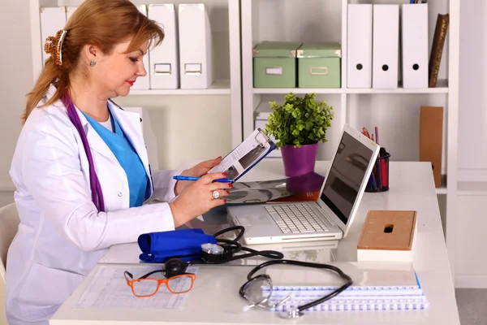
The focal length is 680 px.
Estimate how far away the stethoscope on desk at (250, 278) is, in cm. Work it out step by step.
Edge pixels: (163, 270), (352, 283)
True size ≈ 38.7 cm
Size in the image = sqrt((352 - 163)^2 + (283 - 270)^2) = 189 px
Depth = focal length * true size / size in the image = 680 * 38.7 / 189 = 139.2 cm
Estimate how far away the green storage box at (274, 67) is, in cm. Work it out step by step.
Edge pixels: (253, 63), (297, 64)
True size ≈ 19.6 cm
Size in the image = sqrt((297 - 253)^2 + (64 - 63)^2) = 44 px
Depth = focal length * true size / size in the image = 680 * 19.6 / 44 = 302.9 cm
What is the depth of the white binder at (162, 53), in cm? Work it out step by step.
Edge pixels: (161, 4), (164, 89)
True size ≈ 37.5 cm
Size in the image = sqrt((164 - 161)^2 + (89 - 4)^2) = 85 px
Depth = focal length * true size / size in the image = 680 * 37.5 / 85 = 300.0 cm
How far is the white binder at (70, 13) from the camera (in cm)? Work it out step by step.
Edge pixels: (76, 6), (67, 20)
True size ≈ 7.3 cm
Size in the image = sqrt((76 - 67)^2 + (20 - 6)^2) = 17 px
Depth = focal length * true size / size in the image = 680 * 7.3 / 17 = 292.0 cm
